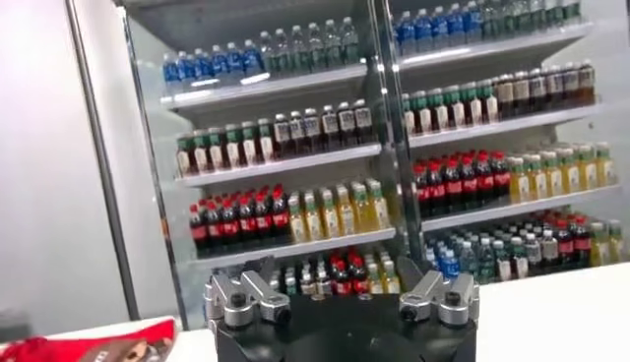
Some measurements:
**Question:** So how far away from us is the point at [454, 76] in this picture? Tell me briefly.
**Answer:** Maybe 1.57 m.

**Question:** What depth would a depth sensor at the camera report for the point at [14, 211]? Tell me briefly.
**Answer:** The point at [14, 211] sits about 1.98 m away.

**Question:** From the camera, how far is the point at [66, 150]? Tell me briefly.
**Answer:** I'd estimate 1.96 m.

